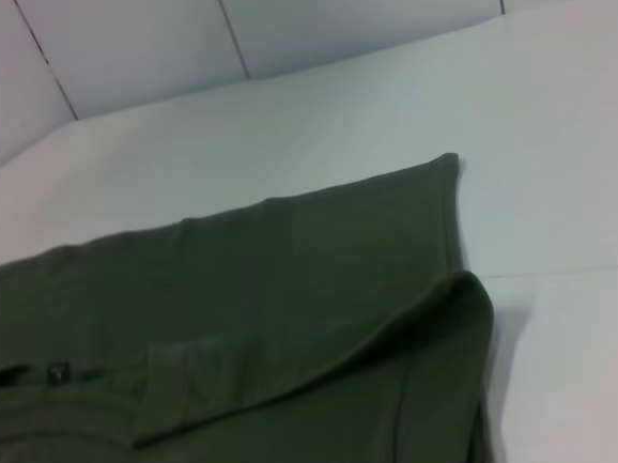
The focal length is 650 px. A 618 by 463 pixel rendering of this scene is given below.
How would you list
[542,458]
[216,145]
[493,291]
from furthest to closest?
[216,145] → [493,291] → [542,458]

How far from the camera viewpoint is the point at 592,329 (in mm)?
326

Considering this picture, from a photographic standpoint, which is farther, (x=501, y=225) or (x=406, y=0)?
(x=406, y=0)

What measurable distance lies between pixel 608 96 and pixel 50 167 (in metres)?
0.759

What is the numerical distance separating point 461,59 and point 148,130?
46.3 centimetres

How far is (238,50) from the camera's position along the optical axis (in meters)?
1.011

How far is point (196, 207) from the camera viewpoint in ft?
2.121

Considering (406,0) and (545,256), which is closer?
(545,256)

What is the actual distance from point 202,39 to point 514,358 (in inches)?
32.70

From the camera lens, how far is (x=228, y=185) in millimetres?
674

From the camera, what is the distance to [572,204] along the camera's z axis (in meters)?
0.433

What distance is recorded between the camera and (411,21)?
905mm

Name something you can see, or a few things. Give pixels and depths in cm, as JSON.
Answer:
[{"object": "shirt", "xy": [288, 292], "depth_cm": 45.0}, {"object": "pale panelled wall", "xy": [288, 26], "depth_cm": 96.3}]

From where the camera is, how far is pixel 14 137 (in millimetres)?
1096

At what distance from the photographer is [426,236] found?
45.5 centimetres

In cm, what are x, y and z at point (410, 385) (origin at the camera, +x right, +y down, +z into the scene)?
(5.2, 7.9, 33.1)

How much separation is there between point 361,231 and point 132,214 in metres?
0.302

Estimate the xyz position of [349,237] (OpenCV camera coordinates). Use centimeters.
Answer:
(3.0, 0.5, 49.0)
